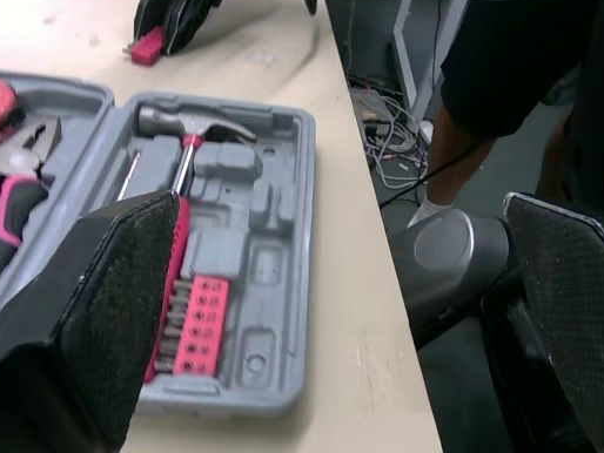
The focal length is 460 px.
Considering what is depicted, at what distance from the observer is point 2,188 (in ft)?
0.75

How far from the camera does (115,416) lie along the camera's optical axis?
6.9 centimetres

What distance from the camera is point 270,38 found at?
1.396 ft

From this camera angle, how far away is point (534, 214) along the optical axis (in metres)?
0.09

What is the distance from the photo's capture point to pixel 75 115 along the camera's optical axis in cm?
29.0

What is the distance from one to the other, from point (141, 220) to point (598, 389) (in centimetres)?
7.9

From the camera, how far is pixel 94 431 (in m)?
0.07

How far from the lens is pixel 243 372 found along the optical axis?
0.20 m

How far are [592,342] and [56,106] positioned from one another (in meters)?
0.31

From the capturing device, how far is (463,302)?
0.42 m

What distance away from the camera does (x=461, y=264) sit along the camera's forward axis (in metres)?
0.41

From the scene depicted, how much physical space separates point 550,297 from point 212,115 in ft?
0.81

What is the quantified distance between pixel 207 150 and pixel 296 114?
0.209ft

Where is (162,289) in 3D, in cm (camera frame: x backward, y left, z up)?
(-9.3, 2.8, -1.3)

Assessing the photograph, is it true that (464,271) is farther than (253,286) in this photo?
Yes

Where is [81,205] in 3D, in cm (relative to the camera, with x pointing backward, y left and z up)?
(-22.6, 10.6, 1.0)

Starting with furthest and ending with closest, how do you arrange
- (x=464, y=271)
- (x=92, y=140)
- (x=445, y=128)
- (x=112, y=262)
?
(x=445, y=128) > (x=464, y=271) > (x=92, y=140) > (x=112, y=262)

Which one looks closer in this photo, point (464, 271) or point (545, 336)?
point (545, 336)

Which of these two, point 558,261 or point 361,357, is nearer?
point 558,261

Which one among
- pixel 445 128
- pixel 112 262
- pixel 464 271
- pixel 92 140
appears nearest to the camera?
pixel 112 262

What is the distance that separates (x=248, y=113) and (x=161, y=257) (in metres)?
0.21

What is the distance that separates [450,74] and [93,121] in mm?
460

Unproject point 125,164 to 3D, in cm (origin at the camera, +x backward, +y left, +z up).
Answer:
(-25.7, 9.7, 3.4)
